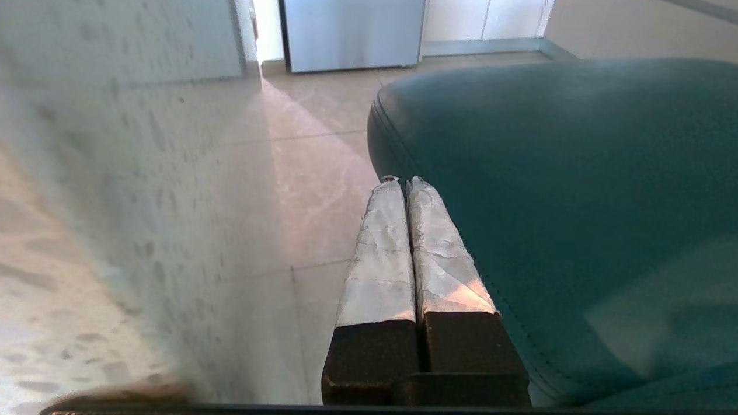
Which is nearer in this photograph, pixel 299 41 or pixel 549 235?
pixel 549 235

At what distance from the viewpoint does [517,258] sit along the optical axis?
17.0 centimetres

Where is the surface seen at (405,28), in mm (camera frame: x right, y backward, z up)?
(163, -1701, 803)

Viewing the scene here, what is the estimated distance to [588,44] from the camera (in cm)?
169.0

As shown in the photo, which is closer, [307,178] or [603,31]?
[307,178]

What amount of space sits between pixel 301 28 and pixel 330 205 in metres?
0.892

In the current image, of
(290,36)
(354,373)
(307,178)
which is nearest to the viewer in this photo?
(354,373)

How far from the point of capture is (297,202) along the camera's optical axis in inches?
44.15

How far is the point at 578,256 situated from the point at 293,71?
169.7 cm

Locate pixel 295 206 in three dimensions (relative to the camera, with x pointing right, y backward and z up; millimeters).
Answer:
(-216, -1111, 2)

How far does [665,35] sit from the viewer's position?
136.7cm

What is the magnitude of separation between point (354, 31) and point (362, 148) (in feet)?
2.175

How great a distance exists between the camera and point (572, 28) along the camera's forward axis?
69.37 inches

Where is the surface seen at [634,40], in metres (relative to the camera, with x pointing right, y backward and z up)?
(1.043, -1.482, 0.657)

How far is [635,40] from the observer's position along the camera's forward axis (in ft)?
4.845

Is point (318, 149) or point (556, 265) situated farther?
point (318, 149)

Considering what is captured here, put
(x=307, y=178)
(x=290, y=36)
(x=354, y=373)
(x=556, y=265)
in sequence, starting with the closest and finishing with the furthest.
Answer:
(x=354, y=373)
(x=556, y=265)
(x=307, y=178)
(x=290, y=36)

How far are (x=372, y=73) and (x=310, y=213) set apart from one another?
0.929 meters

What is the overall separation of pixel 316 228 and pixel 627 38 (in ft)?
4.794

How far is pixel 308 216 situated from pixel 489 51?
1490mm

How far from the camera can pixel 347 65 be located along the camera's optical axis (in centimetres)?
174.3

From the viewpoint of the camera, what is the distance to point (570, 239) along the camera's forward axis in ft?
0.574

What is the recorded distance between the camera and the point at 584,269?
0.538 feet
